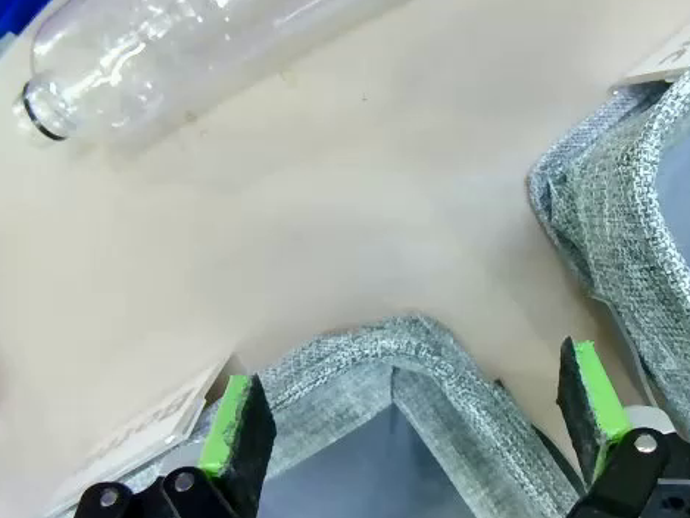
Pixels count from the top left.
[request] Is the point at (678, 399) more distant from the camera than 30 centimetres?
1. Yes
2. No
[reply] 2.
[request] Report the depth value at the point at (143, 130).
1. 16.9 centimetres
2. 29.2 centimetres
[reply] 2.
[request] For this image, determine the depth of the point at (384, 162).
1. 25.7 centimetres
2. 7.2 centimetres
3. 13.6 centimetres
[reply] 1.
